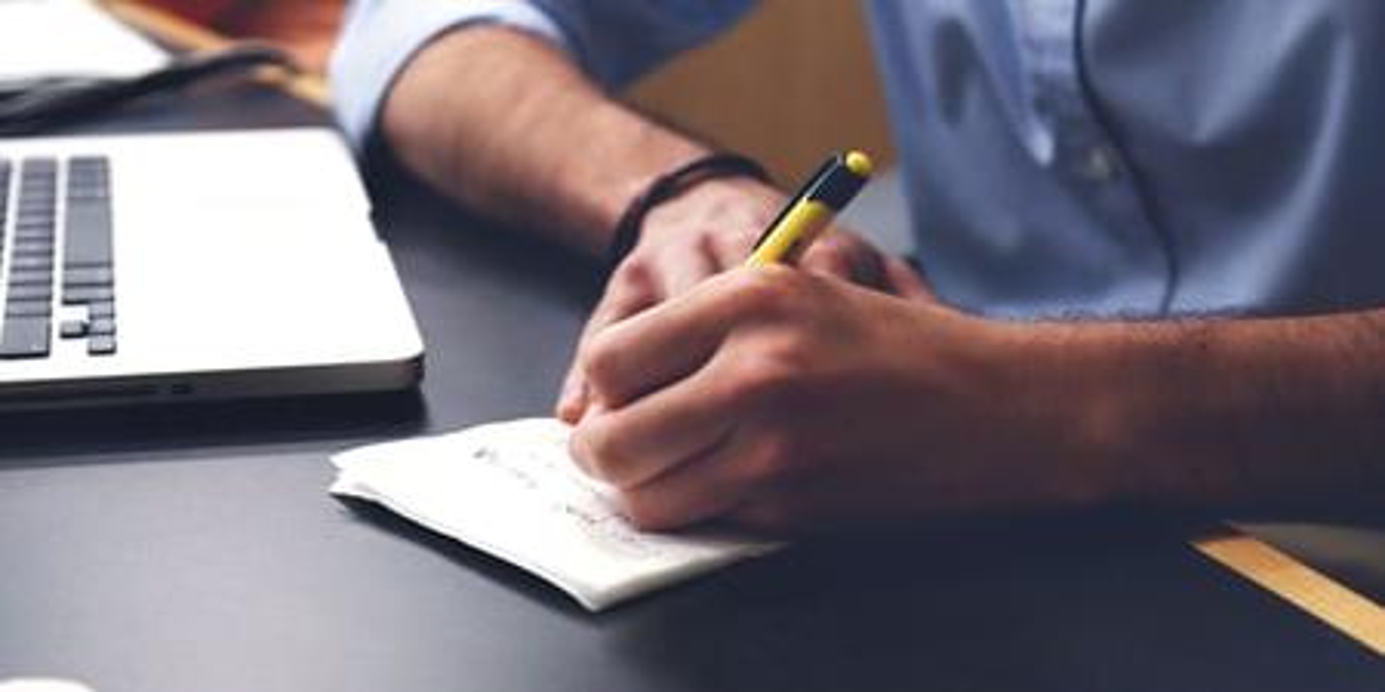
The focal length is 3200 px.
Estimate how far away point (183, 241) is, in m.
1.176
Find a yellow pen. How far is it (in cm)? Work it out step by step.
Location: (810, 210)
Endpoints: (755, 266), (863, 155)
Span in the image = √((863 − 755)² + (266 − 155)²) = 155 px
Physical span ≈ 5.0 cm
Depth = focal length × physical span / span in the image = 3200 × 5.0 / 155 = 103.2 cm
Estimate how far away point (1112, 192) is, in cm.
133.2
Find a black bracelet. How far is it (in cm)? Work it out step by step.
Location: (672, 192)
Endpoints: (610, 241), (740, 155)
Span in the image = √((740 − 610)² + (241 − 155)²) = 156 px
Physical span ≈ 6.1 cm
Depth = focal length × physical span / span in the image = 3200 × 6.1 / 156 = 125.1 cm
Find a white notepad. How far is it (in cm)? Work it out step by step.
Location: (530, 509)
Endpoints: (343, 453), (774, 548)
Span in the image = √((774 − 343)² + (548 − 453)²) = 441 px
Physical span ≈ 13.6 cm
Depth = focal length × physical span / span in the image = 3200 × 13.6 / 441 = 98.7 cm
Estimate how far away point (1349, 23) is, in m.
1.213
